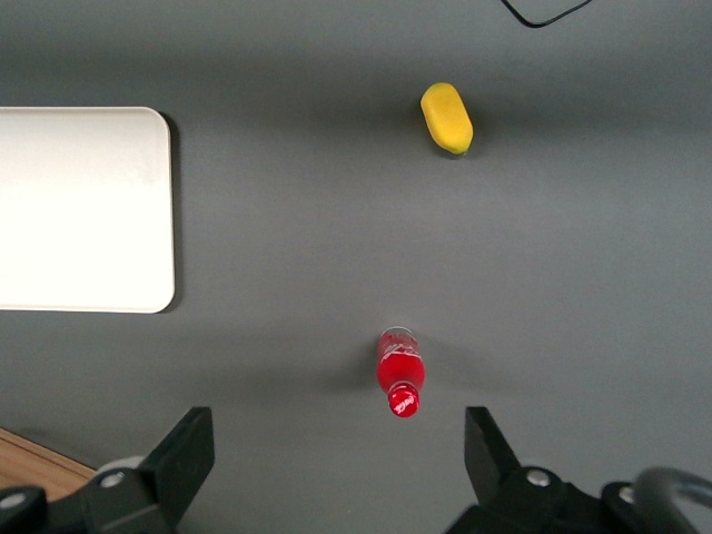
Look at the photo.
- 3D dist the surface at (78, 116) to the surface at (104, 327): 28.1 cm
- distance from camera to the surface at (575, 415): 56.8 cm
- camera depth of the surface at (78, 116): 55.3 cm
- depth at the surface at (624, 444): 57.0 cm
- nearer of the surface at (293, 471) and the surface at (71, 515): The surface at (71, 515)
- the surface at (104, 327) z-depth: 57.9 cm
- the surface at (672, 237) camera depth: 54.4 cm
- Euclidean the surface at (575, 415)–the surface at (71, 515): 60.8 cm
